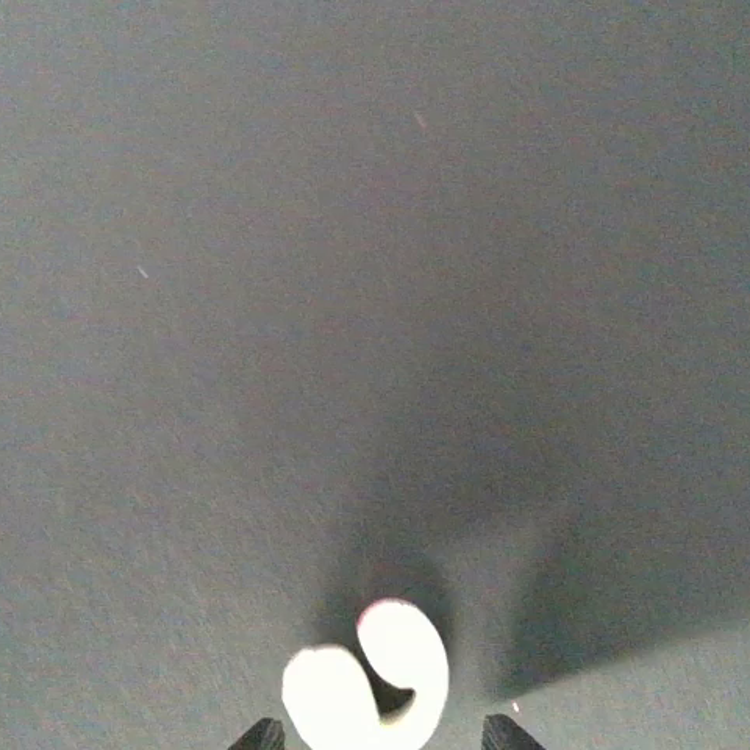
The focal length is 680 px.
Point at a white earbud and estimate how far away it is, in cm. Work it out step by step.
Pixel: (338, 678)
Edge pixels: (283, 674), (447, 674)
Size in the image = 447 − 283 = 164 px
Actual size ≈ 2.9 cm
Distance from the camera = focal length × actual size ÷ size in the image = 680 × 2.9 ÷ 164 = 12.0 cm
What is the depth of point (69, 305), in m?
0.149
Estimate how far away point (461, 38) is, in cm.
13.2
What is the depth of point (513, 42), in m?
0.129
